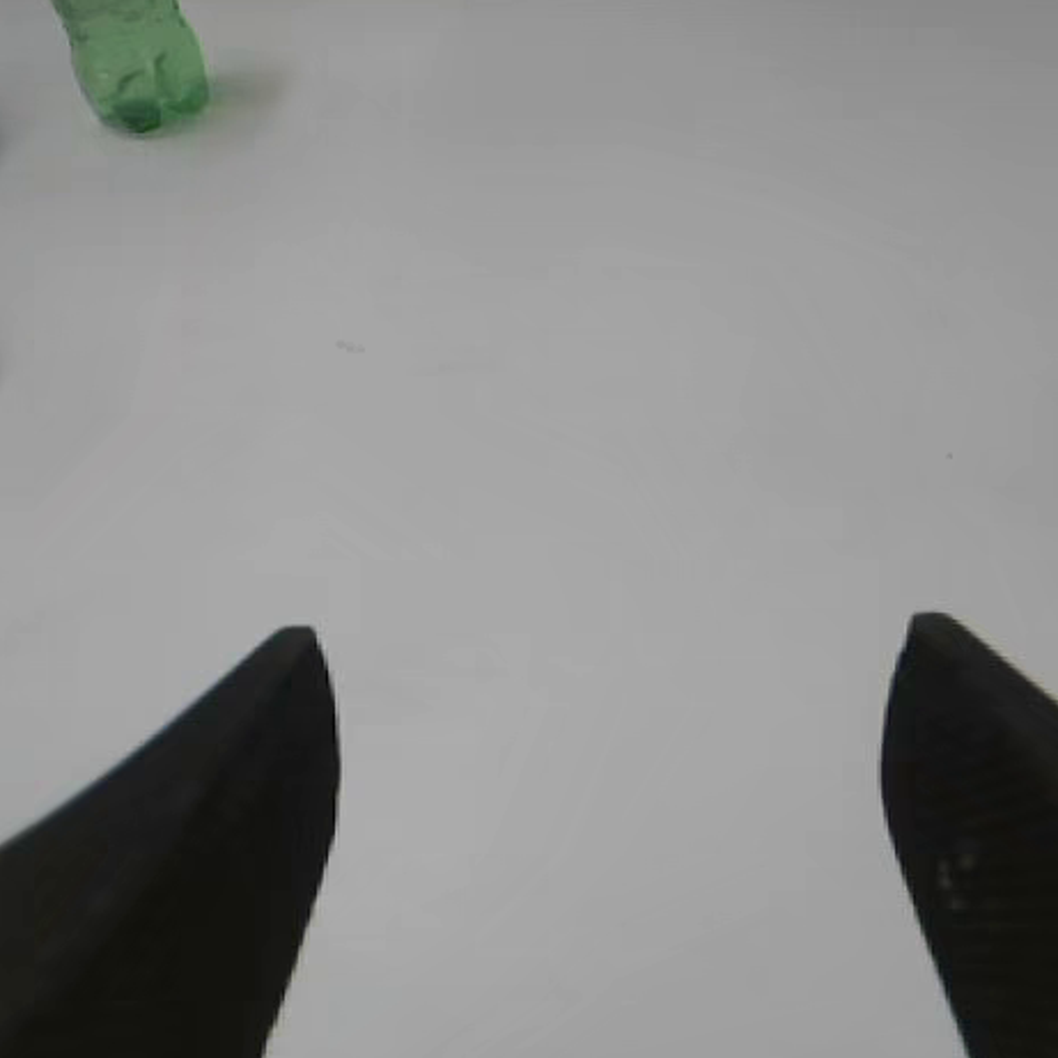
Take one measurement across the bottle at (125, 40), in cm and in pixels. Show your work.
True span ≈ 5.1 cm
Edges: (75, 59), (182, 19)
Span in the image = √((182 − 75)² + (59 − 19)²) = 114 px
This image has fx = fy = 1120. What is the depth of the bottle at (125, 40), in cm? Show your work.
Distance = focal length × true span / span in the image = 1120 × 5.1 / 114 = 50.1 cm
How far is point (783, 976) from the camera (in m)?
0.32
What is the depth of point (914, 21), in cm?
60.8
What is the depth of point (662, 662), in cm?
37.9
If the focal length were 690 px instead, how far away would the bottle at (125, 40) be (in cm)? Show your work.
Distance = focal length × true span / span in the image = 690 × 5.1 / 114 = 30.9 cm
